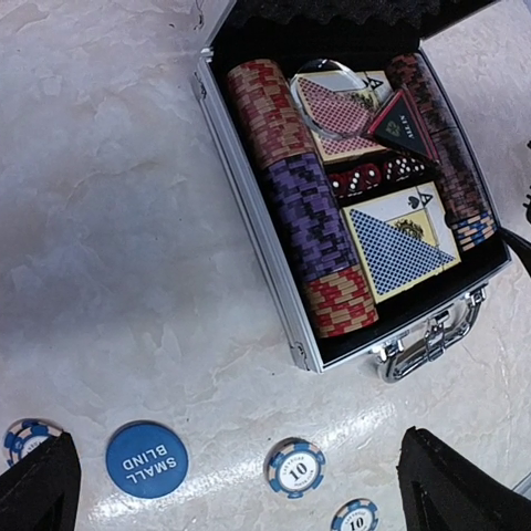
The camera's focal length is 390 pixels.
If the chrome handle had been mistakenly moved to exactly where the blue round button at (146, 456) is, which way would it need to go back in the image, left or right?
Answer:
right
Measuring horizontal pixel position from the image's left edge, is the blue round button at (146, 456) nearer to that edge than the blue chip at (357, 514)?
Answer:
yes
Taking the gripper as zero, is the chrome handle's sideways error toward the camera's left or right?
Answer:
right
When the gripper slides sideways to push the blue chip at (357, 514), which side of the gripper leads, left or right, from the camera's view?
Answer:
right
